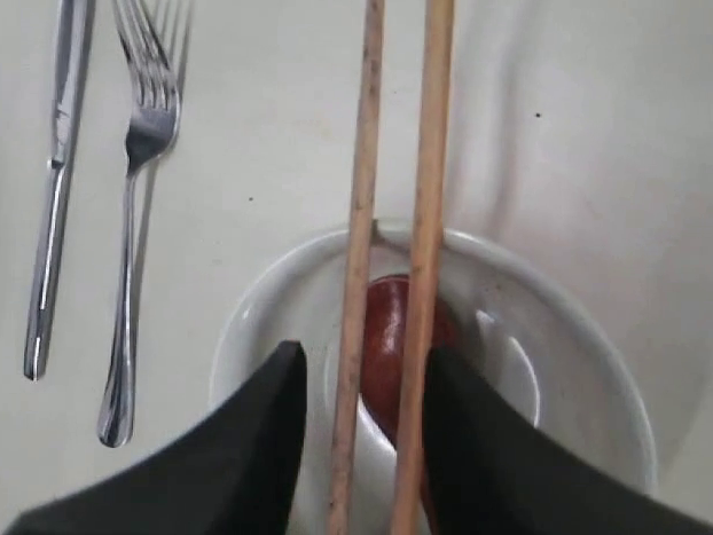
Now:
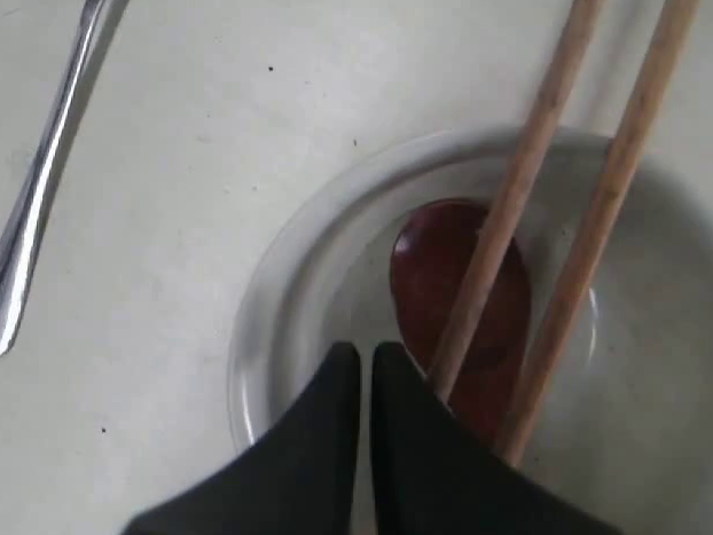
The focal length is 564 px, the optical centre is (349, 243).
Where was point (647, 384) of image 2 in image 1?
[595, 423]
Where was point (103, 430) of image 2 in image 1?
hidden
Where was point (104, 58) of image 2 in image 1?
[151, 217]
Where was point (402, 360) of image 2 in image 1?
on the gripper
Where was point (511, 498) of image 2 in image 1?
on the gripper
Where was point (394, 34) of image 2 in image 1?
[330, 152]
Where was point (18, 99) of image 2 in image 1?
[108, 256]
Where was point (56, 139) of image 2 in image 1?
[132, 279]
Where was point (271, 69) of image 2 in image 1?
[251, 199]
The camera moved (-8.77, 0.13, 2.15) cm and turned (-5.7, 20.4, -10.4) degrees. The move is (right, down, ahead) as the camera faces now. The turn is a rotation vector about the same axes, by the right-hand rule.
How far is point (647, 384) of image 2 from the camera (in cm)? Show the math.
In image 1: (595, 423)
Lens distortion: small
With the camera's turn undone = (595, 423) rotated by (5.7, -20.4, 10.4) degrees = (350, 372)
Shift in x = 350 - 647 = -297 px
Pixels from centre = 350 - 349 = 1 px
Depth = (focal length * move right - pixels from centre * move ahead) / shift = (564 * (-8.77) - 1 * 2.15) / (-297) = (-4946.28 - 2.15) / (-297) = -4948.43 / (-297) = 16.7 cm
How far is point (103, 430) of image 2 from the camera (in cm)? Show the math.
In image 1: hidden, so can't triangulate
Depth by eye: about 20.5 cm
